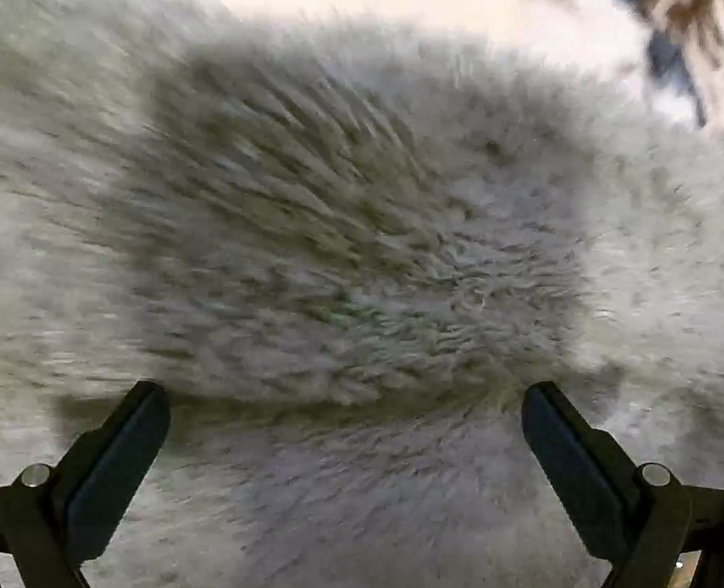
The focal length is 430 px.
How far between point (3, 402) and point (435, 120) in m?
0.179

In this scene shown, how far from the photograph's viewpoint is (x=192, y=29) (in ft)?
0.352

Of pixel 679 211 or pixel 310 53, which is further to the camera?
pixel 679 211

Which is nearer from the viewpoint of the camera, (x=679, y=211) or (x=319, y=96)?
(x=319, y=96)

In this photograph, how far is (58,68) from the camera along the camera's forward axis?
0.317 ft

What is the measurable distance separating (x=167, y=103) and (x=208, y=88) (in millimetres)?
14

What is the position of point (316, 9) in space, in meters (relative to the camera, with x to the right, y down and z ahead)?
(-0.014, -0.093, 0.117)

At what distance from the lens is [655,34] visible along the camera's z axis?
0.146 m

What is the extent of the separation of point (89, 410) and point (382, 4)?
0.555 ft

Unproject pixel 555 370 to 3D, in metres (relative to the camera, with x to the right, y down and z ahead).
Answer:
(0.076, 0.031, 0.154)

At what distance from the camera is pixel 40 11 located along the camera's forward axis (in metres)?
0.090

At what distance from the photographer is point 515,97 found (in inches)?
5.39

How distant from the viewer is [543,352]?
0.497ft

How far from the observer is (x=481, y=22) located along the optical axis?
0.131m

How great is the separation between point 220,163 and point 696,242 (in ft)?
0.744

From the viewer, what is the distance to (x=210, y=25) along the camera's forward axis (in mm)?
109

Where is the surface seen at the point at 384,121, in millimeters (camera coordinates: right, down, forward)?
(8, -54, 126)

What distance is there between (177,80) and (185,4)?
2.9 cm

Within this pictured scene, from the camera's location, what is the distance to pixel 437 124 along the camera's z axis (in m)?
0.131

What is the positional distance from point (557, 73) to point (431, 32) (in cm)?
5.6

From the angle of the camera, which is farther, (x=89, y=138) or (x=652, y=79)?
(x=652, y=79)
